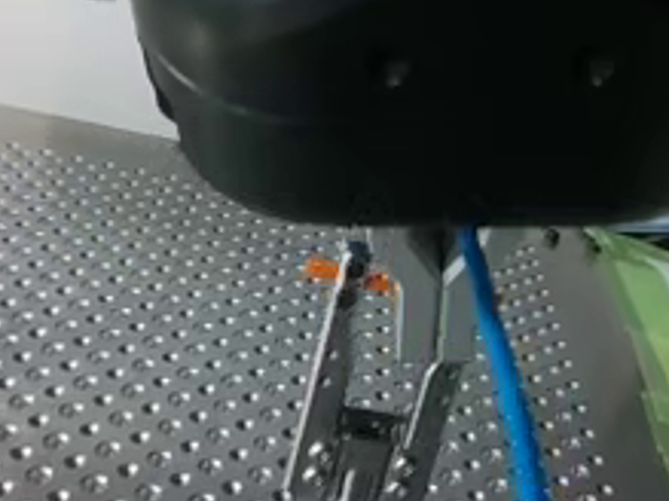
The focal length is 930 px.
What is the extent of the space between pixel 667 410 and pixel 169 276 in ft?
0.879

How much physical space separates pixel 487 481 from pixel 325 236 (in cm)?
22.1

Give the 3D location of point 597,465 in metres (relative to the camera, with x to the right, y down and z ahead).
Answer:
(0.120, 0.098, 0.416)

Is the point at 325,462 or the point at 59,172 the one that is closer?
the point at 325,462

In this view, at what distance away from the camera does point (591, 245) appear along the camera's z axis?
2.102ft

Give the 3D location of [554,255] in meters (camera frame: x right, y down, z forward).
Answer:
(0.147, 0.003, 0.615)

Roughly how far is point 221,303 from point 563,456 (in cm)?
18.7

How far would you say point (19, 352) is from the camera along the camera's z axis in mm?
410

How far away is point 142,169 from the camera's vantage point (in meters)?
0.610

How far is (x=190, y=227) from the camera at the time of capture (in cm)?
54.9

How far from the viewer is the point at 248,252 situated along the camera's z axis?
0.539 metres

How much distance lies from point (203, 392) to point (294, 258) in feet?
0.473

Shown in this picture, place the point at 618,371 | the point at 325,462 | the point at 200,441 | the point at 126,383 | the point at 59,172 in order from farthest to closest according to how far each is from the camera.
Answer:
the point at 59,172 > the point at 618,371 > the point at 126,383 > the point at 200,441 > the point at 325,462

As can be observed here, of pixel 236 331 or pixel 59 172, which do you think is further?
pixel 59 172

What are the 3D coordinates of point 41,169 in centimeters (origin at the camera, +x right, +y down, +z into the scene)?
(-18.0, -4.9, 58.0)

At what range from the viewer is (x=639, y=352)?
20.40 inches

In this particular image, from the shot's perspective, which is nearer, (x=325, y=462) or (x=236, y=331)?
(x=325, y=462)

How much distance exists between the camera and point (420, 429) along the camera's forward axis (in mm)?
202

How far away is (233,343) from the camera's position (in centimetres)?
44.8

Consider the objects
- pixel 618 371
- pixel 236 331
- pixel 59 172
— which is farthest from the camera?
pixel 59 172

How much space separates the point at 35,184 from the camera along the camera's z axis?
56.0 centimetres

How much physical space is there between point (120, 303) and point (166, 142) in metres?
0.222

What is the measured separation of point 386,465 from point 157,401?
0.690 feet
